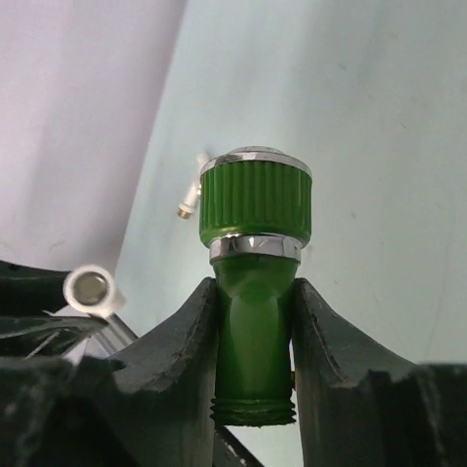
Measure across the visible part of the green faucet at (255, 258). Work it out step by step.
Actual span ≈ 7.9 cm
Edges: (255, 147), (255, 425)
Span in pixels = 425 - 147 = 278 px
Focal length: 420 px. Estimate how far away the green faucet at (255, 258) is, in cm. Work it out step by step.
Depth = focal length * actual span / span in pixels = 420 * 7.9 / 278 = 11.9 cm
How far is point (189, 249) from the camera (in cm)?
69.7
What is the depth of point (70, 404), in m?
0.039
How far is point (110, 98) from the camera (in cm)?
84.0
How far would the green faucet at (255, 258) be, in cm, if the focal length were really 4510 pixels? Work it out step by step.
Depth = focal length * actual span / span in pixels = 4510 * 7.9 / 278 = 128.2 cm
